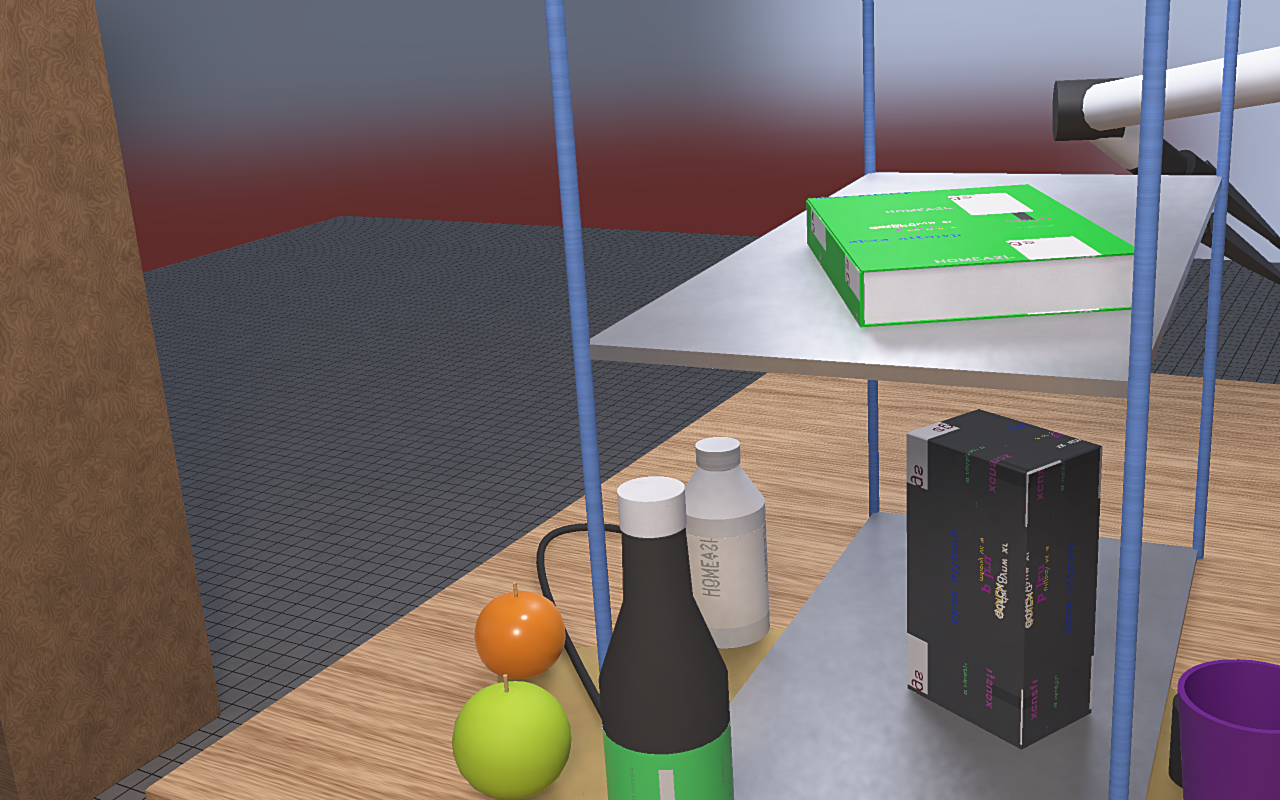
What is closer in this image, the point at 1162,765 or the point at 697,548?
the point at 1162,765

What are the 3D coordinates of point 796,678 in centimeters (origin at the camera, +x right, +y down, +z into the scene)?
(10.0, 17.8, 89.5)

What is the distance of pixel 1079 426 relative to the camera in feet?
4.360

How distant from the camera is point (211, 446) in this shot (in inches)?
144.84

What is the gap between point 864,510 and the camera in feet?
3.840

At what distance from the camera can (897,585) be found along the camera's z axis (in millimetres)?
1012

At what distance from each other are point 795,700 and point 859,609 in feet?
0.429

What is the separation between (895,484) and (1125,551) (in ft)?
2.140

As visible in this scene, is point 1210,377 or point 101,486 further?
point 101,486

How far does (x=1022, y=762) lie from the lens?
0.790m

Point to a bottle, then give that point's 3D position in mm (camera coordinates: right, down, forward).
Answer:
[727,545], at (58, 97, 930)

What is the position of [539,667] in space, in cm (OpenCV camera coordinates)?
(-6.6, 17.5, 91.2)

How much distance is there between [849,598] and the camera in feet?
3.273

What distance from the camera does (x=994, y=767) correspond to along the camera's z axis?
0.788 m

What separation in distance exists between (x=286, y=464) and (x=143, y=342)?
141.5 cm

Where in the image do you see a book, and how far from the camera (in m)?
(966, 256), 0.655 m

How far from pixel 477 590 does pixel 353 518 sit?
2.137m

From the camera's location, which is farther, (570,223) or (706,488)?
(706,488)

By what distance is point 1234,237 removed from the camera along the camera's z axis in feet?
4.380
